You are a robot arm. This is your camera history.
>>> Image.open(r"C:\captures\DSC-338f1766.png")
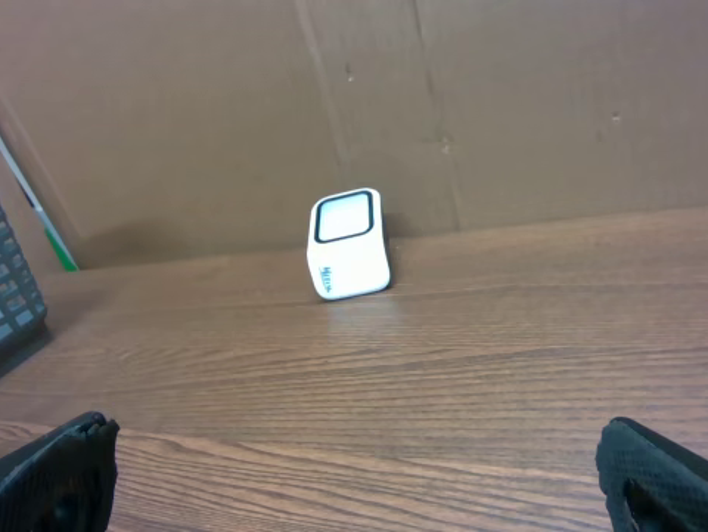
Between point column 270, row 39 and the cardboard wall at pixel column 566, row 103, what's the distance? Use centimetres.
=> 37.0
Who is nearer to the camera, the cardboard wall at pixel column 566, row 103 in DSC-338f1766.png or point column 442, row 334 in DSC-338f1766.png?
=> point column 442, row 334 in DSC-338f1766.png
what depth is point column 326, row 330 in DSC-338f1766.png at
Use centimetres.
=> 50.4
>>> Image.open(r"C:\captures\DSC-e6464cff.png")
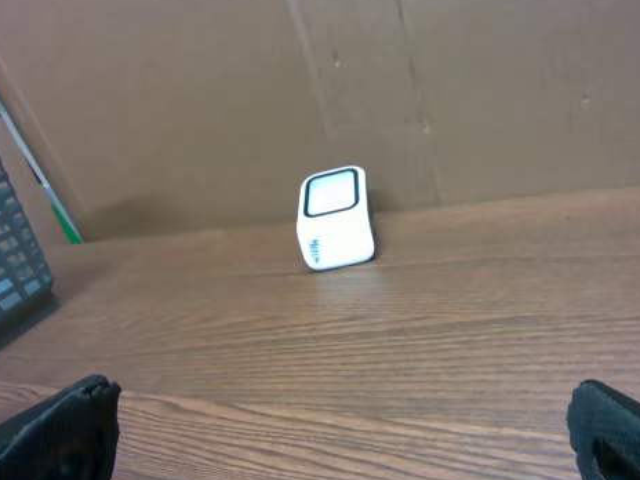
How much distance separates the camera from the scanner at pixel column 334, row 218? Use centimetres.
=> 53.4
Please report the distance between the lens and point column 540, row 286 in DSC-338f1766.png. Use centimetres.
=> 46.6
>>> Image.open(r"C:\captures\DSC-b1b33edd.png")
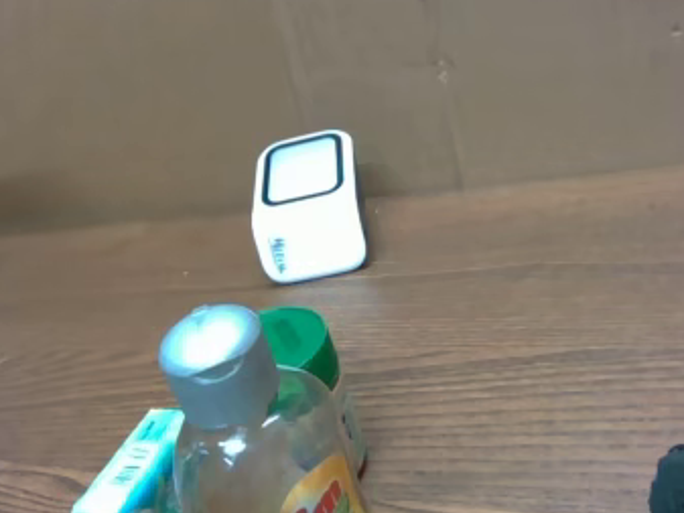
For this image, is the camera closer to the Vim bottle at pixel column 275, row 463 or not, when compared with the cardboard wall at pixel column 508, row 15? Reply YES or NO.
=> YES
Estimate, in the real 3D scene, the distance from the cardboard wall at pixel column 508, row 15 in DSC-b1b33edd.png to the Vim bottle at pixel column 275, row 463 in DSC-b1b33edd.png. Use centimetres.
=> 46.9
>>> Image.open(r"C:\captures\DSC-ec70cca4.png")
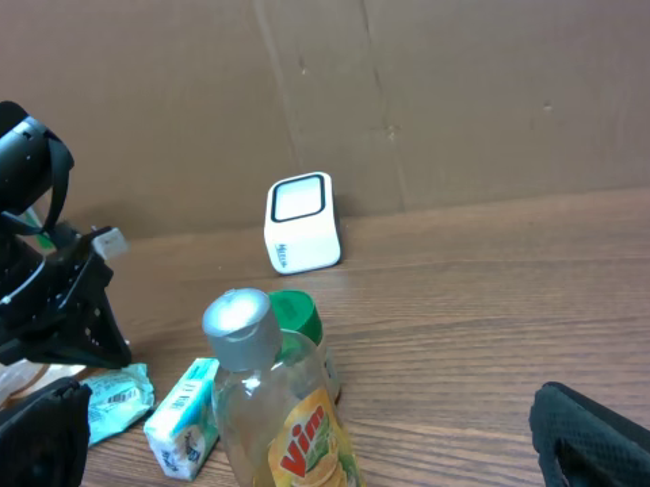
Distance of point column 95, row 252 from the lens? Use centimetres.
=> 35.7
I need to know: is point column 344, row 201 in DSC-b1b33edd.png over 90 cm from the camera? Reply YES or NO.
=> NO
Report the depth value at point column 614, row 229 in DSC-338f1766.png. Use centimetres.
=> 52.1
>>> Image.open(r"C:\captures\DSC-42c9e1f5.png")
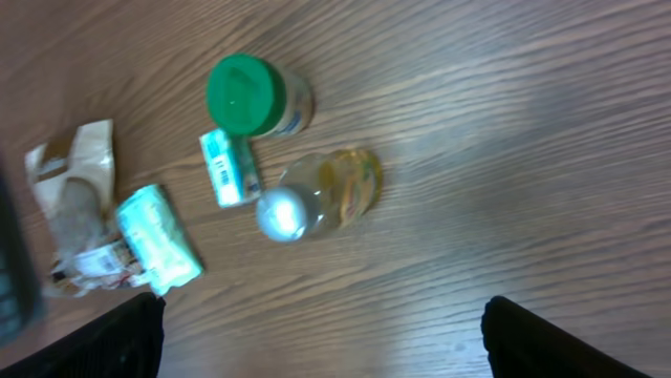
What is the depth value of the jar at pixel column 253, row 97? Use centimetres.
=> 27.2
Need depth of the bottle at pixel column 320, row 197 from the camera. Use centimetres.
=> 20.5
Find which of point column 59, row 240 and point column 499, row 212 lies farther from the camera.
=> point column 59, row 240
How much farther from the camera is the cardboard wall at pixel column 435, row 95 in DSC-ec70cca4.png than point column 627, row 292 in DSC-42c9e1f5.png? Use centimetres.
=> 27.6
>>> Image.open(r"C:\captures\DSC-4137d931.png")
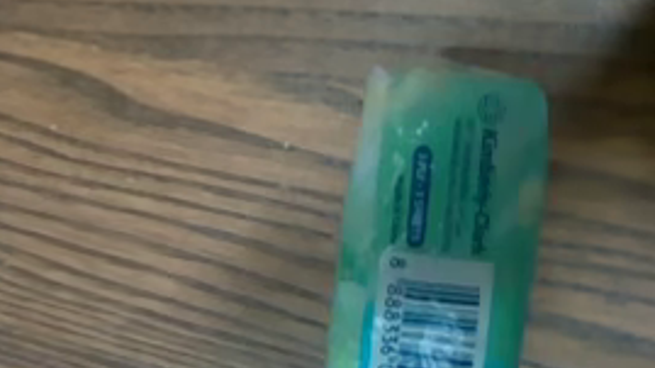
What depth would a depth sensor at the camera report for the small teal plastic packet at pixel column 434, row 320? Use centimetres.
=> 11.4
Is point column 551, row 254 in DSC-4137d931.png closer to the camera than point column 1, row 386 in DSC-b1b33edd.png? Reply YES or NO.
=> YES
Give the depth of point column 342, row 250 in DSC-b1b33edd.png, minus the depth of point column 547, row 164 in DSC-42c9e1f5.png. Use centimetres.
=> 25.8
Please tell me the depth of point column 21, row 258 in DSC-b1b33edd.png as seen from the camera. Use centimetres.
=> 79.6
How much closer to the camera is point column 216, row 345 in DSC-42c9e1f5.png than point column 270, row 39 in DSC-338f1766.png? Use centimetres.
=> 17.9
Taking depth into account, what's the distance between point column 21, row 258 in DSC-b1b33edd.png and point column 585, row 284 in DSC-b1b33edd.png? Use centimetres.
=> 65.6
